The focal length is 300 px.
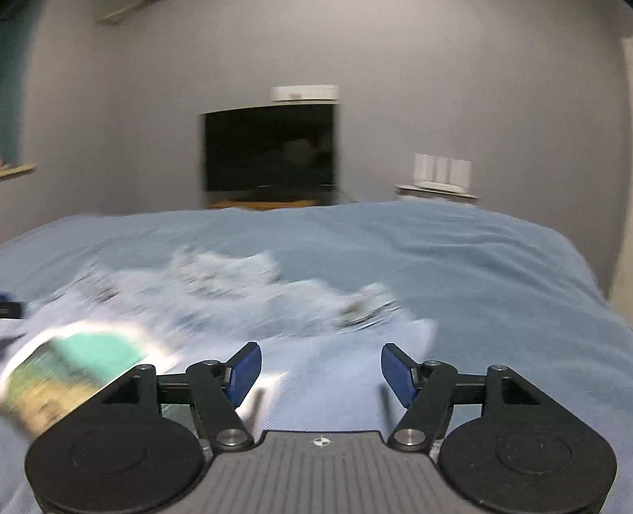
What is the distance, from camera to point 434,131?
5.384 ft

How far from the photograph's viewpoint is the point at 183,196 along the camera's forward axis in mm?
1956

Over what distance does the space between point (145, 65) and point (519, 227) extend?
2.460m

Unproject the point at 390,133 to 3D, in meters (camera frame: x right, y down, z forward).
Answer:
(0.437, -0.743, 1.682)

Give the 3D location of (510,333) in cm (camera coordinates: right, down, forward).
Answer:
(20.3, 7.8, 26.3)

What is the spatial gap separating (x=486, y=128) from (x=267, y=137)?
1.362 metres

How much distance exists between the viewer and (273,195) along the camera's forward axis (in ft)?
5.944

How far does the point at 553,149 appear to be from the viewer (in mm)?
1526

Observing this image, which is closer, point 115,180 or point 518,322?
point 518,322

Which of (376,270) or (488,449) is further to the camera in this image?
(376,270)

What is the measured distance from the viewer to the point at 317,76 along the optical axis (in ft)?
5.307

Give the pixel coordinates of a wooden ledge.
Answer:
(15, 170)

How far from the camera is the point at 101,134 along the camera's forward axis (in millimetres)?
1755

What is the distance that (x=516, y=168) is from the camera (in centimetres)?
162.2

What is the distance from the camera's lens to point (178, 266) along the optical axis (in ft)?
1.397

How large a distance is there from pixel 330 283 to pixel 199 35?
2.147 meters

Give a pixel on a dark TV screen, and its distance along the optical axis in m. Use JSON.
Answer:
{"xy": [271, 148], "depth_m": 1.708}

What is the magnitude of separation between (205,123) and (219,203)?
529mm

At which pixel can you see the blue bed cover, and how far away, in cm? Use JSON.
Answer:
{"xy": [482, 270], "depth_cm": 44.1}

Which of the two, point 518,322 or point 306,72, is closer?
point 518,322
